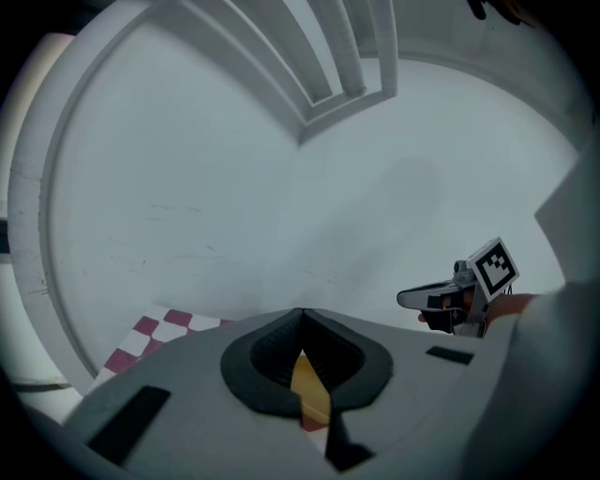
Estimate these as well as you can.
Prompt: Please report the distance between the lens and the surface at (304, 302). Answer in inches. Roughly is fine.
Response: Approximately 29 inches

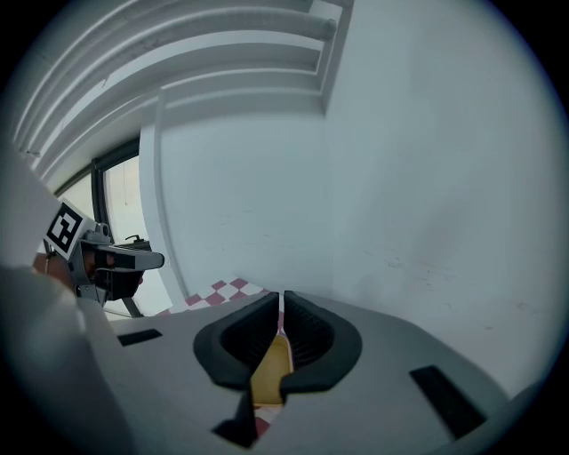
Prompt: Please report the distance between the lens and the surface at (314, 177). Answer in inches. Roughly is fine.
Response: Approximately 27 inches

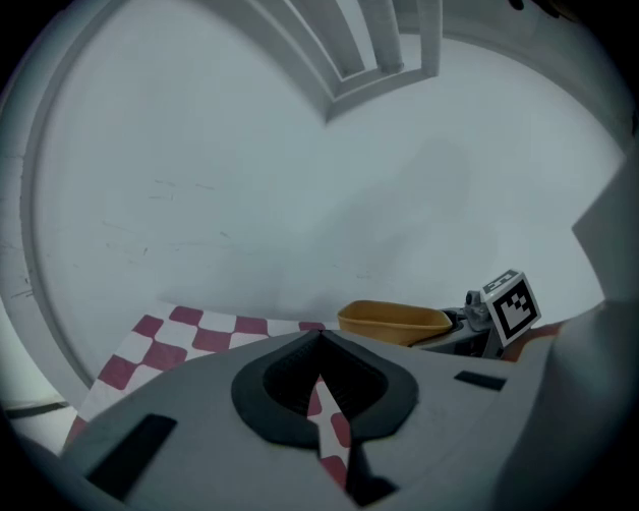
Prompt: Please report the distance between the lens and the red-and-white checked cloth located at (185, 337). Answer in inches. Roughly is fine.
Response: Approximately 10 inches

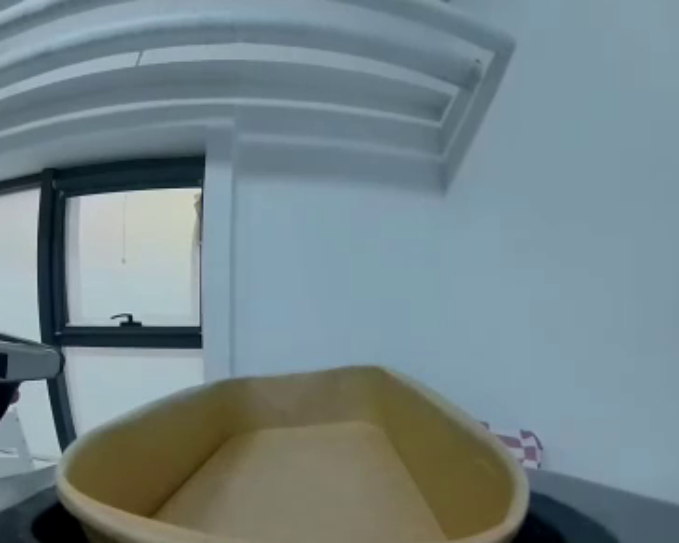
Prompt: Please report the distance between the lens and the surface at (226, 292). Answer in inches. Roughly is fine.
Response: Approximately 39 inches

